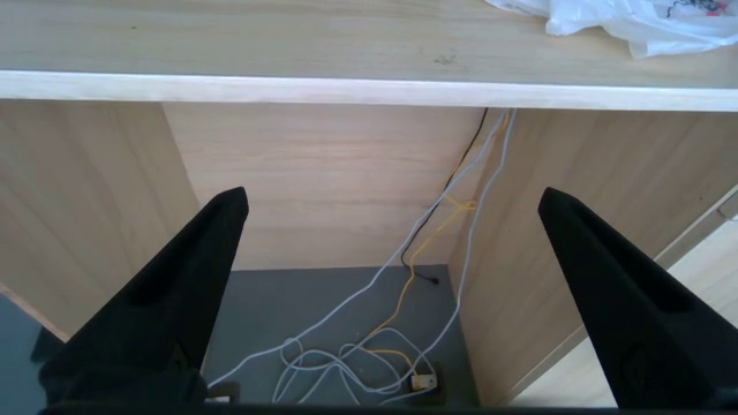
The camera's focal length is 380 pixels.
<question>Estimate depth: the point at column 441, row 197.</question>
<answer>roughly 1.020 metres</answer>
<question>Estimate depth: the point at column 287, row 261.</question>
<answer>roughly 1.190 metres</answer>
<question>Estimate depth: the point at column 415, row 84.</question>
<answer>roughly 0.227 metres</answer>
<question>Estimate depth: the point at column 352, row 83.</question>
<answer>roughly 0.222 metres</answer>
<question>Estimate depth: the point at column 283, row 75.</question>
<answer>roughly 0.219 metres</answer>
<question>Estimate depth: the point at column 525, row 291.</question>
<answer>roughly 0.792 metres</answer>
